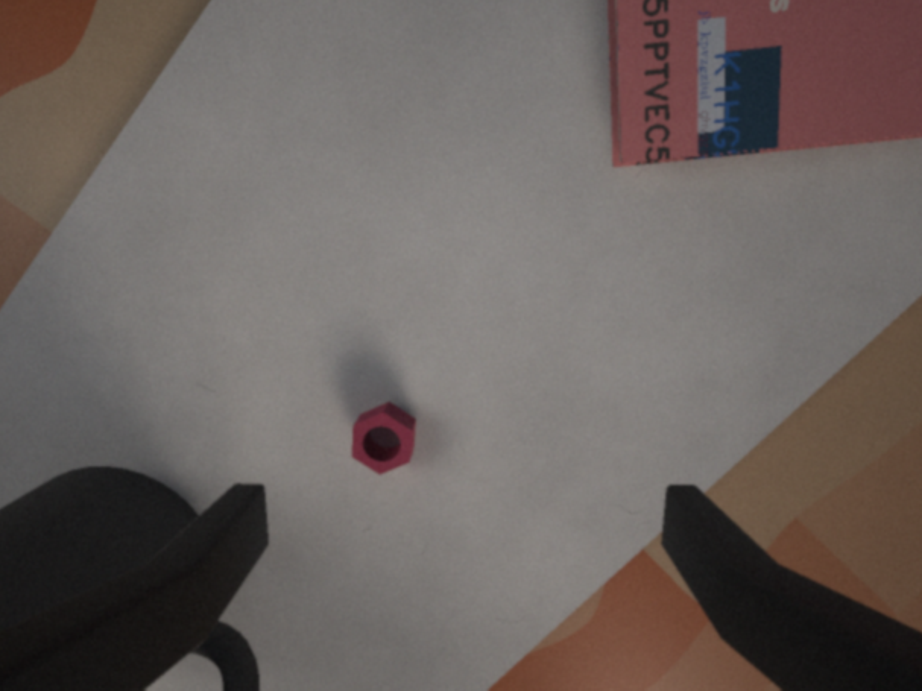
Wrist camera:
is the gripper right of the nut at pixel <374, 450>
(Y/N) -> Y.
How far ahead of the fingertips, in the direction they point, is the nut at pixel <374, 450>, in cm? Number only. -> 6.0
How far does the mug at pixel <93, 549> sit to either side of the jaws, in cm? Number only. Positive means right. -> -10.8
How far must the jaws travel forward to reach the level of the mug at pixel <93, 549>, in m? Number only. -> 0.033
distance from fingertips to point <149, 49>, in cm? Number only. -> 16.3
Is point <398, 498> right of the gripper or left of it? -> left
